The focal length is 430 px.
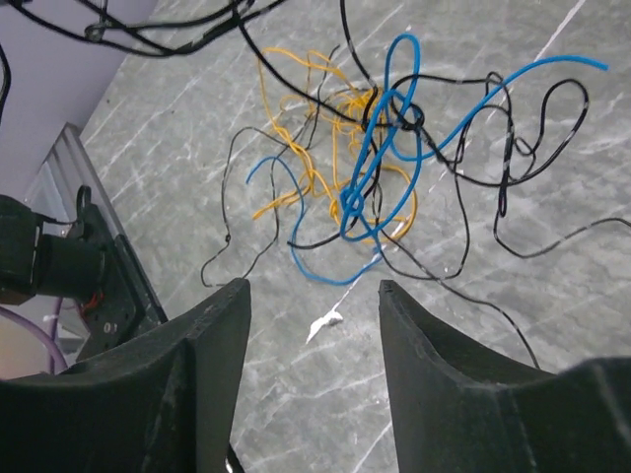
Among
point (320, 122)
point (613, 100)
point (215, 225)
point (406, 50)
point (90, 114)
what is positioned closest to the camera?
point (613, 100)

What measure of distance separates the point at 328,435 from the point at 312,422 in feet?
0.050

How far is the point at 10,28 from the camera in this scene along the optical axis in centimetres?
53.7

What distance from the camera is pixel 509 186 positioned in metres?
0.244

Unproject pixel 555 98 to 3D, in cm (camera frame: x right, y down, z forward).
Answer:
(13.8, -8.0, 24.0)

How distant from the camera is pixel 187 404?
8.3 cm

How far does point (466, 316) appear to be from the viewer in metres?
0.242

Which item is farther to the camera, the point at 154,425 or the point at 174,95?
the point at 174,95

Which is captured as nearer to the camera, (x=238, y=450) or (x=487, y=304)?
(x=487, y=304)

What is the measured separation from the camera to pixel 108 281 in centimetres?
45.6

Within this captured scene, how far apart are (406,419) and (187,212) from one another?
1.209ft

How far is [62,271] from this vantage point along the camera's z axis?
0.427 m

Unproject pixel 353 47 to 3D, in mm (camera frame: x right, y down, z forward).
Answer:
(31, -153, 344)

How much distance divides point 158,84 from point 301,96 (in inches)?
9.59

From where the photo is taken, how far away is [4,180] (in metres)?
0.646

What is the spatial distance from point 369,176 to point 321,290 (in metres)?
0.087

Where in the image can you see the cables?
[372,171]

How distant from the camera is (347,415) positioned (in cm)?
27.1
